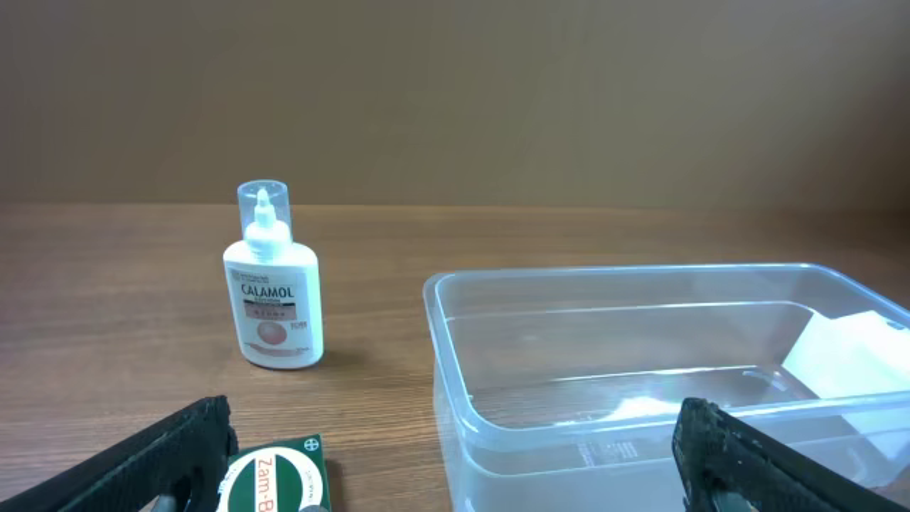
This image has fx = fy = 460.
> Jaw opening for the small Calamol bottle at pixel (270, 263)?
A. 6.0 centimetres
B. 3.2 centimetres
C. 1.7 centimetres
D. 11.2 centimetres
A
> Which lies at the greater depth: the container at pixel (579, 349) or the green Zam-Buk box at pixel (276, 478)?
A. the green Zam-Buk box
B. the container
B
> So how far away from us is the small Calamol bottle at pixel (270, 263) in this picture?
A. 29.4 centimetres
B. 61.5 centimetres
A
